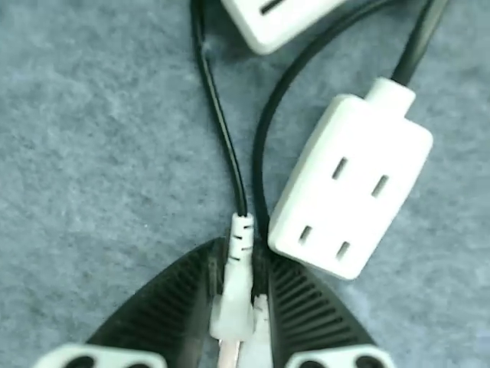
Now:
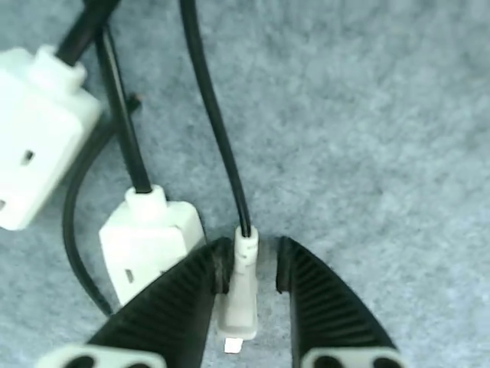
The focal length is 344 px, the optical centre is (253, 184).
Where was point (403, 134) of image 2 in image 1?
out of view
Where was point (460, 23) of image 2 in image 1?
out of view
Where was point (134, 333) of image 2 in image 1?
on the gripper
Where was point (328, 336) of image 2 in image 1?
on the gripper
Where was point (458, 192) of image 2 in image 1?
out of view
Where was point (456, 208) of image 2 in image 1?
out of view
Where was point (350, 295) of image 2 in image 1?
on the gripper
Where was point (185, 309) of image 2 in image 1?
on the gripper
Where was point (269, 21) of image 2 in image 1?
out of view
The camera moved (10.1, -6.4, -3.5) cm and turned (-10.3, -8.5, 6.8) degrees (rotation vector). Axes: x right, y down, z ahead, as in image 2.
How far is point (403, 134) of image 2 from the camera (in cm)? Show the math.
In image 1: out of view, so can't triangulate
Estimated depth ≈ 10.2 cm
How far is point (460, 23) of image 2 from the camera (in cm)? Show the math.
In image 1: out of view, so can't triangulate
Estimated depth ≈ 8.6 cm
